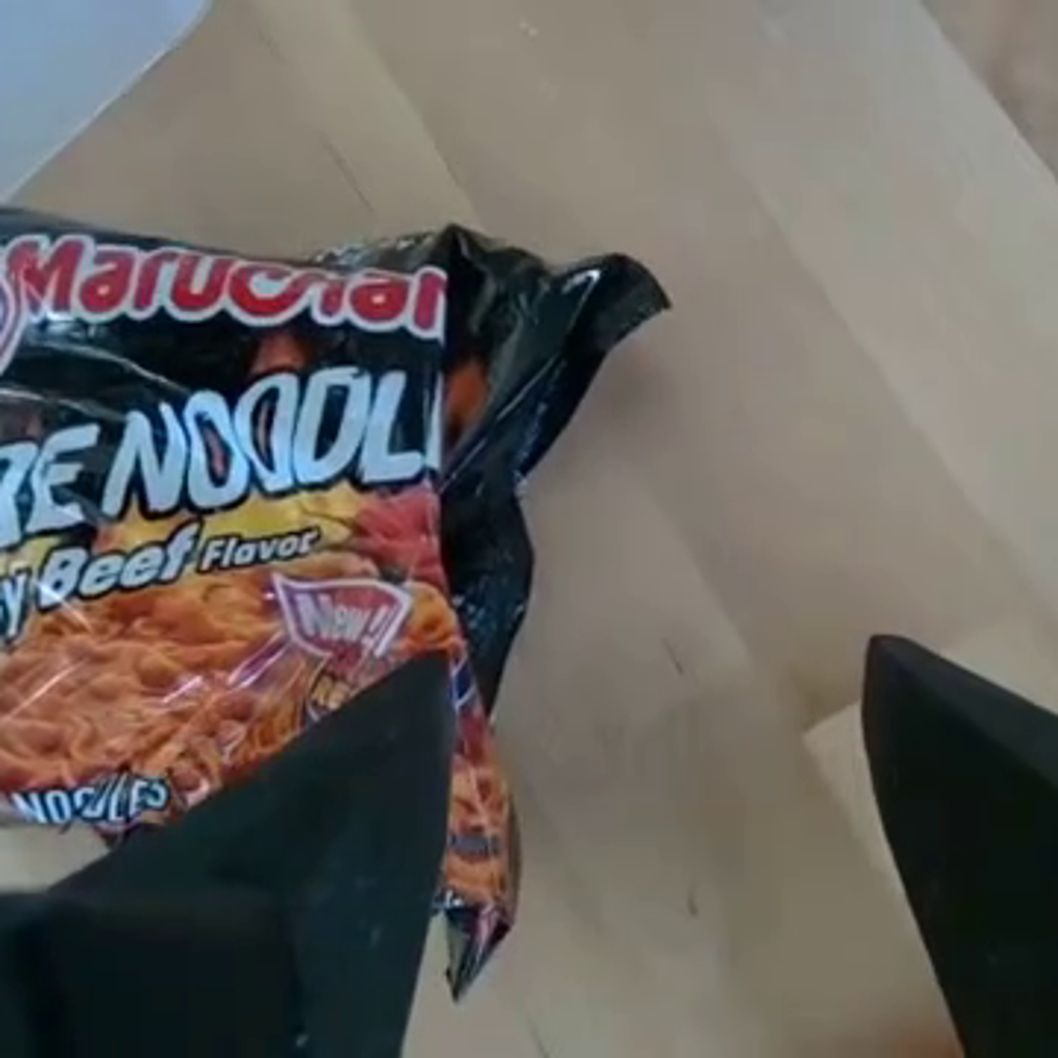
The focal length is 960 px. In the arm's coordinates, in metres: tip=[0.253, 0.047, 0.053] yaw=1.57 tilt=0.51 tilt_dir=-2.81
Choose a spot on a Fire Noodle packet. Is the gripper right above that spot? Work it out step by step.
Fire Noodle packet: at (195, 524)
Going straight down, the gripper lands at: (685, 668)
Gap right in the image ~ -0.072 m
Gap up in the image ~ 0.022 m
Image right, in the arm's axes = (cos(yaw), sin(yaw)) = (cos(1.57), sin(1.57)) = (0.001, 1.000)
Image up, in the arm's axes = (-sin(yaw), cos(yaw)) = (-1.000, 0.001)
Move = gap right * image right + gap up * image up = -0.072 * (0.001, 1.000) + 0.022 * (-1.000, 0.001) = (-0.022, -0.072) m
New position = tip + move = (0.253, 0.047) + (-0.022, -0.072) = (0.231, -0.025) m
Distance to move = sqrt((-0.022)**2 + (-0.072)**2) = 0.075 m
Lined up (within 0.02 m)? 0.075 >= 0.02, so no
